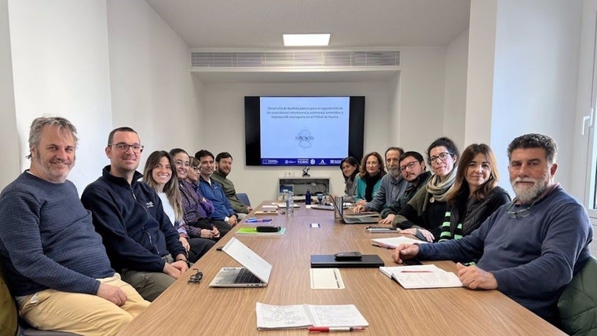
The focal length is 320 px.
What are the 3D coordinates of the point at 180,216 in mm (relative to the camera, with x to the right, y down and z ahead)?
(-1035, 426, 2818)

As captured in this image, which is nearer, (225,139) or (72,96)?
(72,96)

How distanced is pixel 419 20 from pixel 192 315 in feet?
13.8

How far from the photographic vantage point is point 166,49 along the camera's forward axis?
4.16m

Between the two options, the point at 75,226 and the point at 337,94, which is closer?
the point at 75,226

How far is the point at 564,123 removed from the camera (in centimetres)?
270

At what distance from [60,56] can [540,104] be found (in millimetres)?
3616

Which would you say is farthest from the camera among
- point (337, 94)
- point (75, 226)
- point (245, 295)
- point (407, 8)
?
point (337, 94)

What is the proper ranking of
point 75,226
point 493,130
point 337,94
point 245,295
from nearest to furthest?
1. point 245,295
2. point 75,226
3. point 493,130
4. point 337,94

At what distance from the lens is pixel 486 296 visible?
1.16 metres

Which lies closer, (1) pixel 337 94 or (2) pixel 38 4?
(2) pixel 38 4

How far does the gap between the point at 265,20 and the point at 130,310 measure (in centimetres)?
354

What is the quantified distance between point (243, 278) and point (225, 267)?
20 cm

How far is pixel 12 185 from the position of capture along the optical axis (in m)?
1.45

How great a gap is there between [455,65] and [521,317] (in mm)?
4474

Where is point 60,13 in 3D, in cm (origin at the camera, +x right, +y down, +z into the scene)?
(-153, -99, 206)

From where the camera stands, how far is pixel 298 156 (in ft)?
19.1

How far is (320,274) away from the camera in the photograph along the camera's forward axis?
137 centimetres

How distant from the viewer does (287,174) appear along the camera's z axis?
5.85 m

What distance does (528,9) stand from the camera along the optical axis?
8.71 ft

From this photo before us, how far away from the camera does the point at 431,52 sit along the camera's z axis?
4.99 m

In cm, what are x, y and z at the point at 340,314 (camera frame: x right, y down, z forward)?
(13, 46, 102)

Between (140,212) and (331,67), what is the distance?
3870mm
